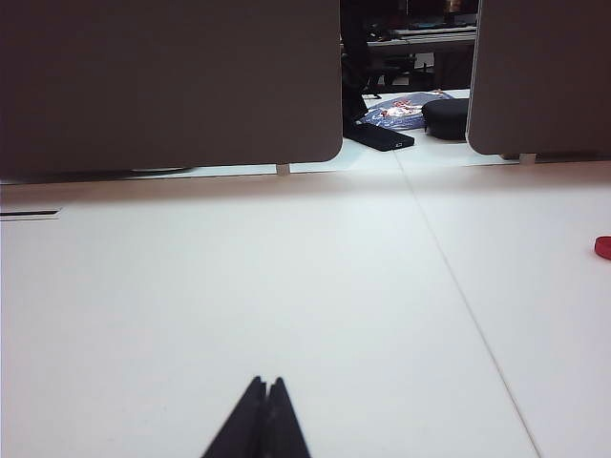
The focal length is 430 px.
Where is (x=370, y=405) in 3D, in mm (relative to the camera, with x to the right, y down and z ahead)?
(41, 122, 297)

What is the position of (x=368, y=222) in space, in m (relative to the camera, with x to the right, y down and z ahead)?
(0.072, -0.006, 0.550)

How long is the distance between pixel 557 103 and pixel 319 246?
1.428 feet

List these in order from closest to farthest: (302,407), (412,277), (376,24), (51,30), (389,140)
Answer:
1. (302,407)
2. (412,277)
3. (51,30)
4. (389,140)
5. (376,24)

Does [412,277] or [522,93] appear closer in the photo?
[412,277]

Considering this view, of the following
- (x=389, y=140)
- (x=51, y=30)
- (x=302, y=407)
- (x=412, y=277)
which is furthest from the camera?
(x=389, y=140)

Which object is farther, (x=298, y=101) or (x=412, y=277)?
(x=298, y=101)

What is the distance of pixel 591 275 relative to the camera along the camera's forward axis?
0.421 metres

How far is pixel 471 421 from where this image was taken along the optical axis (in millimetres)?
281

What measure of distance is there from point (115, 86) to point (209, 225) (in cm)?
27.5

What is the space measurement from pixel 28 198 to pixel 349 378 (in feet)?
2.048

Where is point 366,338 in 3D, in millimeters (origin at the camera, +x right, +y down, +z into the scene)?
(45, 91, 357)

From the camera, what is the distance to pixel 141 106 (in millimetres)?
664

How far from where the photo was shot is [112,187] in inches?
28.38

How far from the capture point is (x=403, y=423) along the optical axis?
28.3cm

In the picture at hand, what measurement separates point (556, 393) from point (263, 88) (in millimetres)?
529

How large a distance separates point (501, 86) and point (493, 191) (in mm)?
158

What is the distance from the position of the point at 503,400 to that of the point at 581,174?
50.1 centimetres

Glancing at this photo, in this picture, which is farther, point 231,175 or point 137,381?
point 231,175

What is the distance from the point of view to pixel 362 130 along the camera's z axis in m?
0.939

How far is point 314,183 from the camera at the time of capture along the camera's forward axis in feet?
2.244

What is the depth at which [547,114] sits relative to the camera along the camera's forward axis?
0.654 meters

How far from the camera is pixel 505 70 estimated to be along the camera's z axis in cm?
62.7
